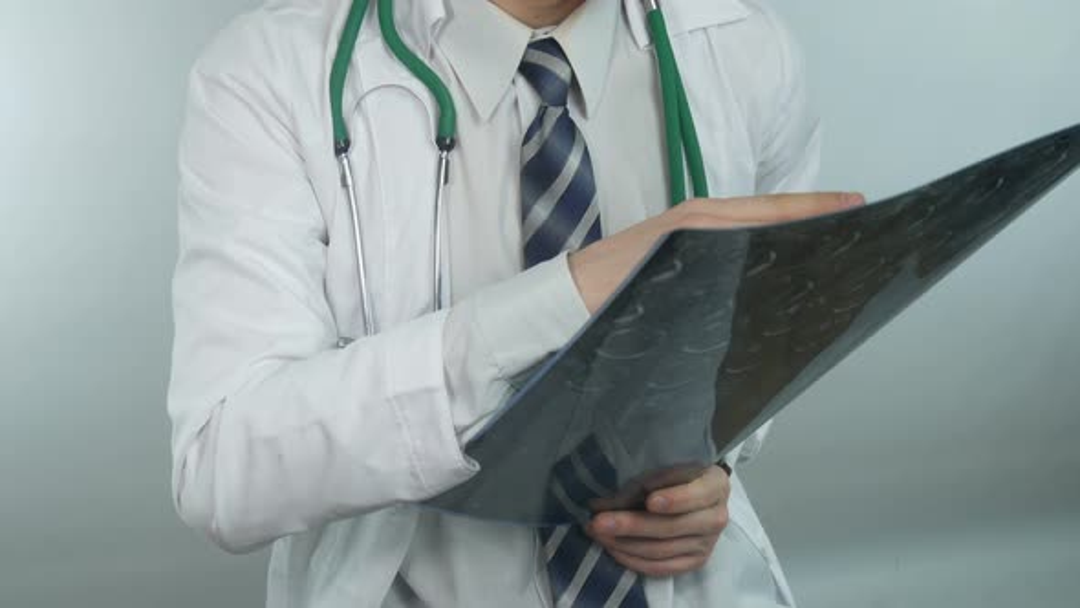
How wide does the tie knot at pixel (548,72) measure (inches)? approx. 1.3 inches
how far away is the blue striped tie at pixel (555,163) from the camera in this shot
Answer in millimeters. approx. 1835 millimeters
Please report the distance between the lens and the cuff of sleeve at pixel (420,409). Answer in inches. approx. 65.3 inches
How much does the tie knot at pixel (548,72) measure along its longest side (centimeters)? approx. 5.3 centimeters
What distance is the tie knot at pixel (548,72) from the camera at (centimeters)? approx. 189.7 centimeters
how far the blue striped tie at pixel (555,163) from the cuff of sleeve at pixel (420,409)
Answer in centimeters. approx. 26.2 centimeters
